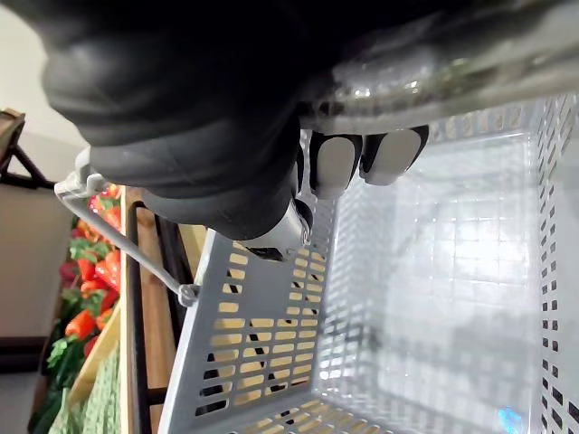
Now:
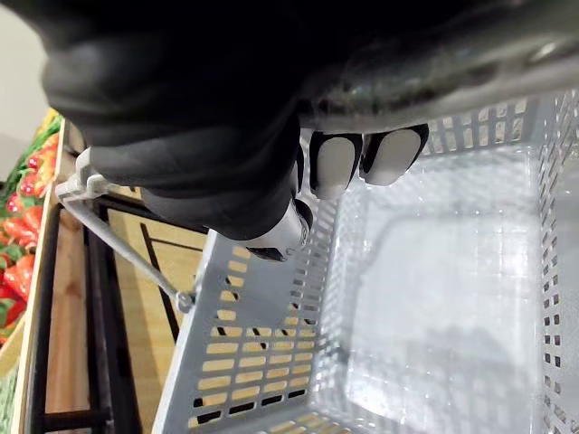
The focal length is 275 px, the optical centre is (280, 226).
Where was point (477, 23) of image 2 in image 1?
on the gripper
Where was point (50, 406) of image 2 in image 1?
[150, 381]
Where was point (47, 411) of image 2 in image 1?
[149, 386]
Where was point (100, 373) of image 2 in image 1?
hidden
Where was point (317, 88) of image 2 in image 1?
on the gripper
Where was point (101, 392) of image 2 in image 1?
hidden
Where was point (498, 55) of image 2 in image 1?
on the gripper
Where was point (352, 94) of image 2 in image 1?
on the gripper
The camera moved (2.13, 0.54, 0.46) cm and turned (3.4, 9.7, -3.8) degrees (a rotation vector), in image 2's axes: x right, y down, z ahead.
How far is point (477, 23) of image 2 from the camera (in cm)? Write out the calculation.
Match in image 1: it moves with the camera, so can't triangulate
Estimated depth: about 4.9 cm
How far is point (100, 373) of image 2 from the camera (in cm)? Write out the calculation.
Match in image 1: hidden, so can't triangulate
Estimated depth: about 37.9 cm
